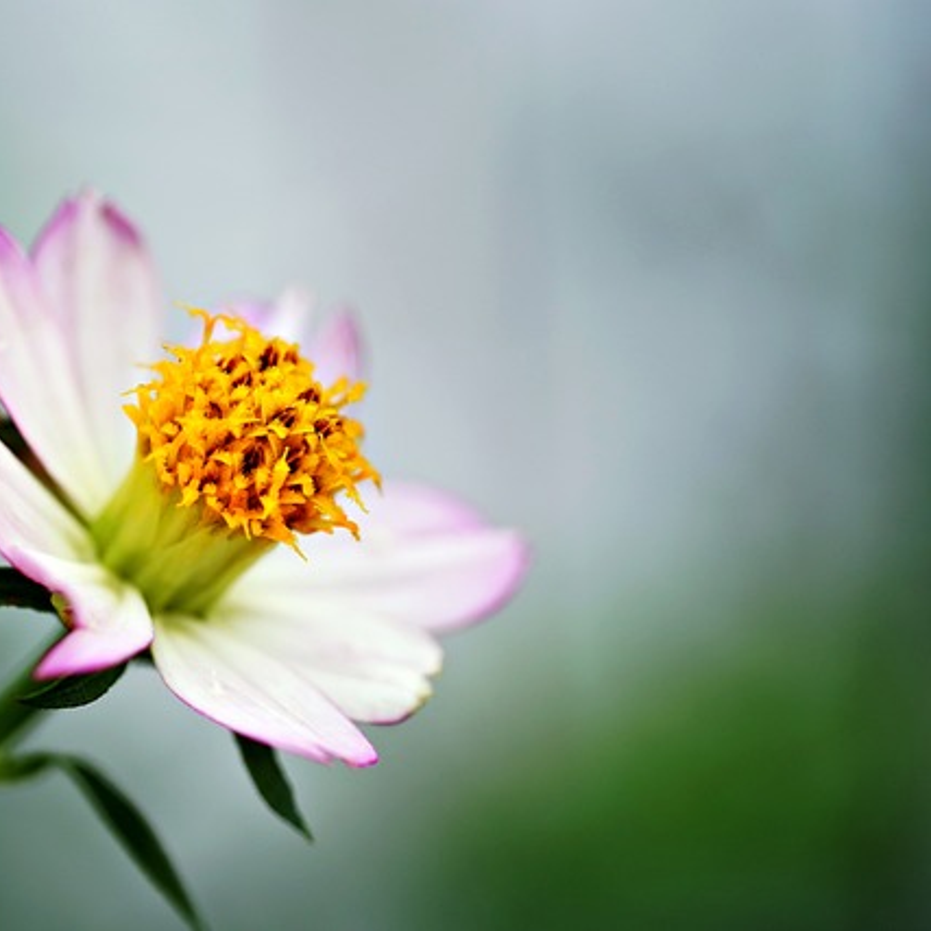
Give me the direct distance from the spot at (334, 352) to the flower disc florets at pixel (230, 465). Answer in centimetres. That's roughly 2.4 cm.
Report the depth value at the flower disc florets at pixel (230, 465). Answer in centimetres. About 14.6 cm from the camera.
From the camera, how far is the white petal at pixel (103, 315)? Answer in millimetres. I'd estimate 156 mm.
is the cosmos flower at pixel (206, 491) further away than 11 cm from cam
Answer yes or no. yes
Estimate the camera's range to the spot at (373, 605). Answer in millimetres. Around 157 mm.
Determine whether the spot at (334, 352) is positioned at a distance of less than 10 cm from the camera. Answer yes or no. no
